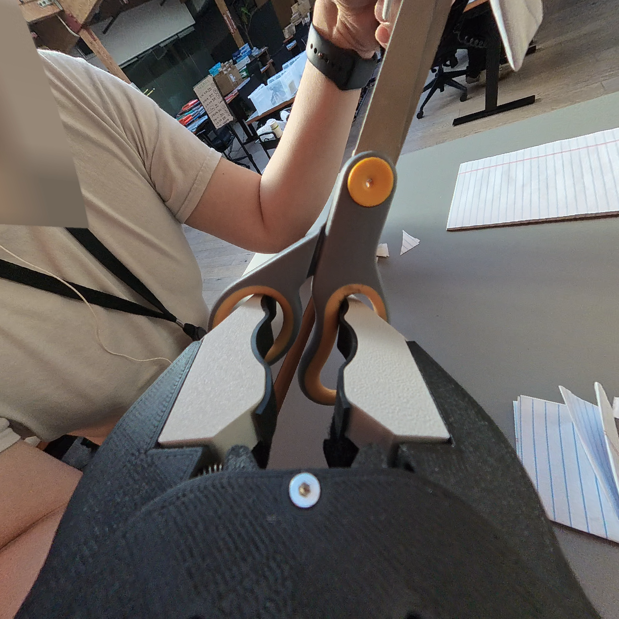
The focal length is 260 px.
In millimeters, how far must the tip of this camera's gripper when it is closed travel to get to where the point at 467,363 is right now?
148

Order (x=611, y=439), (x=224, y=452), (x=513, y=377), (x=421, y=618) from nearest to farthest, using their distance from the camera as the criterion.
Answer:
1. (x=421, y=618)
2. (x=224, y=452)
3. (x=611, y=439)
4. (x=513, y=377)

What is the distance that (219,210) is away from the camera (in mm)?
349

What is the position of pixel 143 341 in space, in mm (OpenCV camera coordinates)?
(-219, 42, 342)

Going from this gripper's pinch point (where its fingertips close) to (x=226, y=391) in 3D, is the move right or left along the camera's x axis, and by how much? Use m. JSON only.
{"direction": "left", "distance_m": 0.022}

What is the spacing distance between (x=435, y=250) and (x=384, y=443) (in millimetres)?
271

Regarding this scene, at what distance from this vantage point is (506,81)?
235.8 centimetres

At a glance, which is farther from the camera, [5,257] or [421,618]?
[5,257]

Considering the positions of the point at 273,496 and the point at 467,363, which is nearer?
the point at 273,496

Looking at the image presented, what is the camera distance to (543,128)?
1.049 feet

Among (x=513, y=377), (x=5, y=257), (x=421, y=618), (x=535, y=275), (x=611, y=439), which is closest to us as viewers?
(x=421, y=618)

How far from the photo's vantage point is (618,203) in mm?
222

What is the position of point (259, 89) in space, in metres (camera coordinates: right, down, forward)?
(-0.503, -2.196, 2.588)

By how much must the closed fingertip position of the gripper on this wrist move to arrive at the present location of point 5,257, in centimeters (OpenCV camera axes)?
(-28.3, -3.5, 9.0)

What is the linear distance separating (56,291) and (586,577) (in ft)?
1.440

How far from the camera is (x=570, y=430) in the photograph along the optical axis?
0.157 meters

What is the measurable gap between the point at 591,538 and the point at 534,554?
15.5 centimetres

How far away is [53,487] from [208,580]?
0.955 feet

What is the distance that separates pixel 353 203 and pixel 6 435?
342 millimetres

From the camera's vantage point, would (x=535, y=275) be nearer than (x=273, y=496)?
No

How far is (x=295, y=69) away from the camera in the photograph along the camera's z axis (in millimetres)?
2542

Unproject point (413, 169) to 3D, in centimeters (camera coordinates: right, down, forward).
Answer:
(15.8, -21.4, 39.7)

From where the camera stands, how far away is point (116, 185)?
0.293 metres

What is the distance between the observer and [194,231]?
3642 millimetres

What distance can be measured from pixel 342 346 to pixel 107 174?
0.337 meters

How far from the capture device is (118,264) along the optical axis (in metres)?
0.308

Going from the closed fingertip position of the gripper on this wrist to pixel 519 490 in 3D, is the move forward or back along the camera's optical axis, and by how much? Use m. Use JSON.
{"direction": "back", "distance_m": 0.100}
